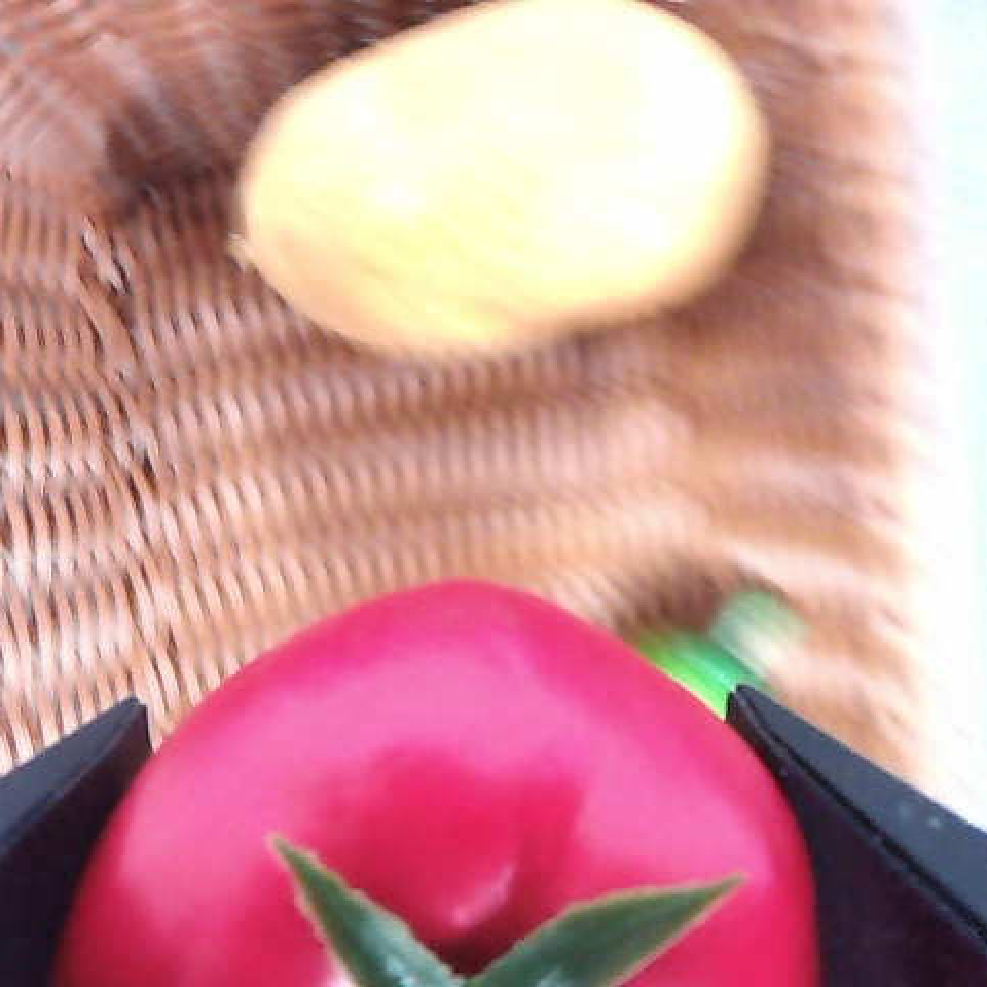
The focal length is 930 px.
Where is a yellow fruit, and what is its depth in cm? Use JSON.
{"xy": [502, 169], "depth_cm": 15.5}
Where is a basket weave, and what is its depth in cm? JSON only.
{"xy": [77, 515], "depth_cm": 21.2}
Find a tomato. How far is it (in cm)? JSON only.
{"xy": [447, 802], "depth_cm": 8.0}
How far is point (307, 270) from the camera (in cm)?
16.9
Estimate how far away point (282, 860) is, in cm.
7.7
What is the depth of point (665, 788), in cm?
8.4
